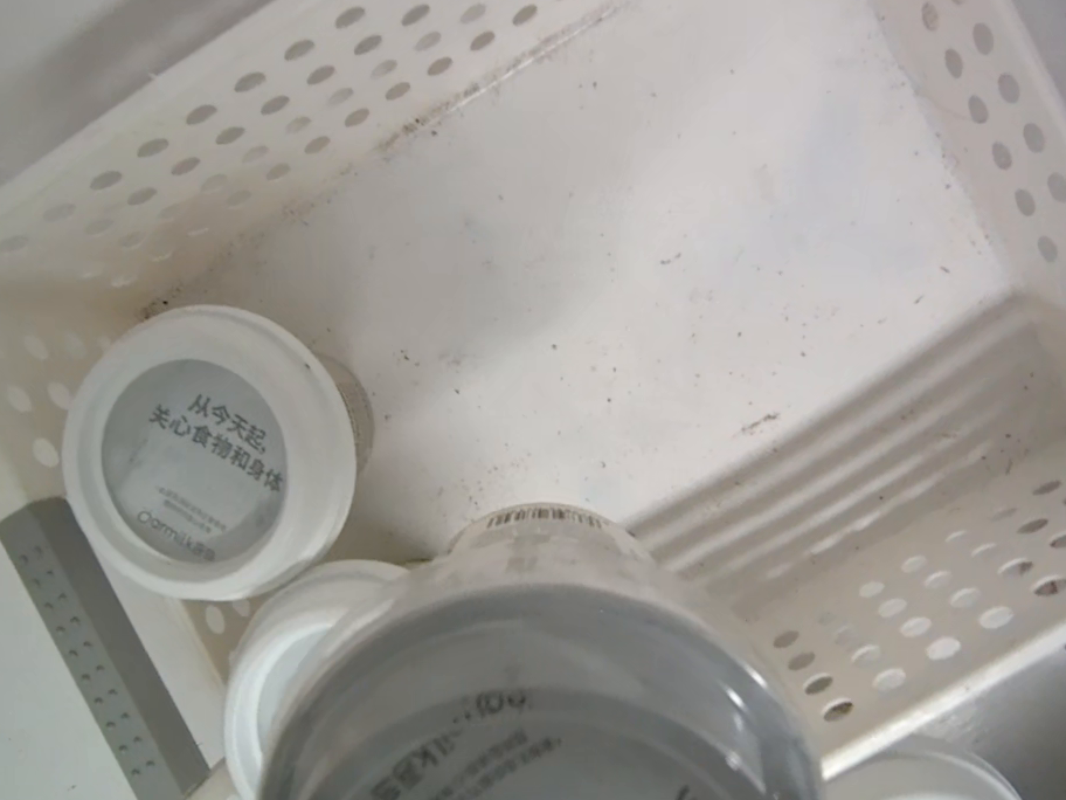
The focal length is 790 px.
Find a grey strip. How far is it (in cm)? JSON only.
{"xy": [41, 538], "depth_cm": 19.3}
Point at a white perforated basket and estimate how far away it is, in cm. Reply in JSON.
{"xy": [689, 163], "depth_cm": 25.8}
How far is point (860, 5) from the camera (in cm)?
25.1
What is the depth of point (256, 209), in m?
0.25
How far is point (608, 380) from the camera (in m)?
0.26
